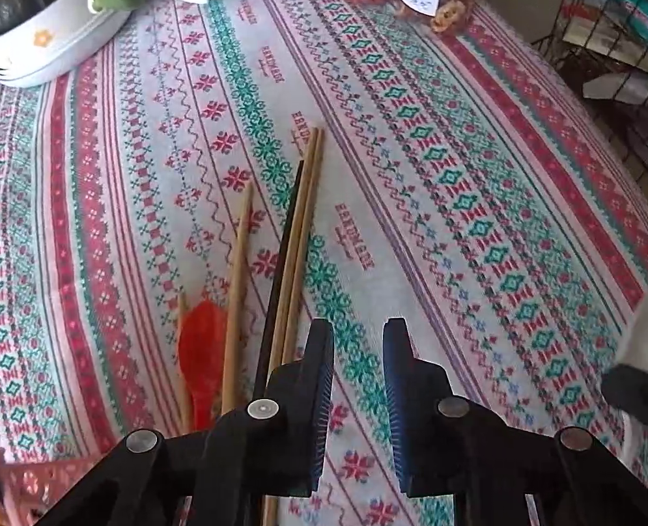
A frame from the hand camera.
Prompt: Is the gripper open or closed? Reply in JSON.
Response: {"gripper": "open"}

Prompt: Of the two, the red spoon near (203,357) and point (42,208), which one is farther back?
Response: point (42,208)

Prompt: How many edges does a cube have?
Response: 12 edges

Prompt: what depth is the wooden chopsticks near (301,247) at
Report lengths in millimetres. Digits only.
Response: 213

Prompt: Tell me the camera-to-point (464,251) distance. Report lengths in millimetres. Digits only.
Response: 210

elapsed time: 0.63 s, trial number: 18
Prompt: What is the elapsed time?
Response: 0.63 s

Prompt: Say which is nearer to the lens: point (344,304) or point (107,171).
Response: point (344,304)

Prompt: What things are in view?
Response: A patterned tablecloth, a red spoon, several thin wooden sticks, a dark stick, a white container, a pink plastic item, a wire rack and black gripper jaws are in view.

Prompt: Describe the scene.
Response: A black gripper reaches over a table covered with a cloth patterned in red, green and white. A red spoon and several thin sticks lie near its left jaw. A white container sits at the top left, and a wire rack holding items is at the top right.

